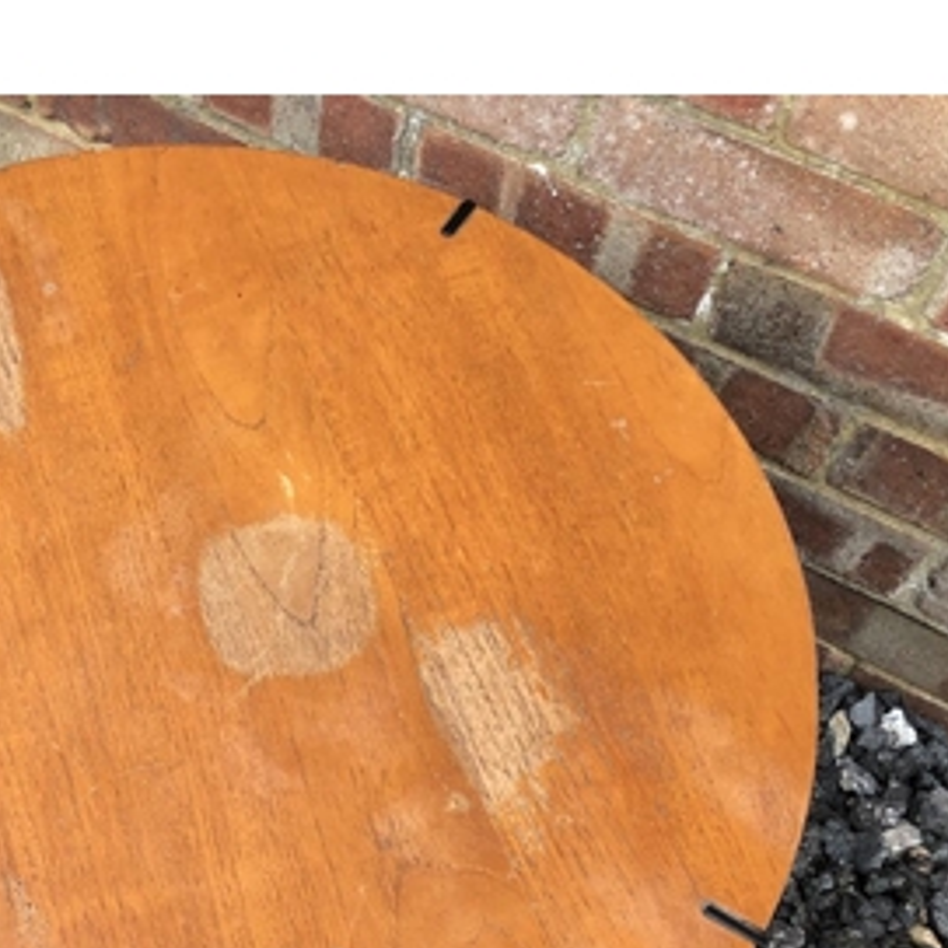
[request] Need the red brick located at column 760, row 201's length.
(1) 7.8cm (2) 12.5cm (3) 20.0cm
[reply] (3) 20.0cm
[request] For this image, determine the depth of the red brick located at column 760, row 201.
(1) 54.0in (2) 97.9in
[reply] (1) 54.0in
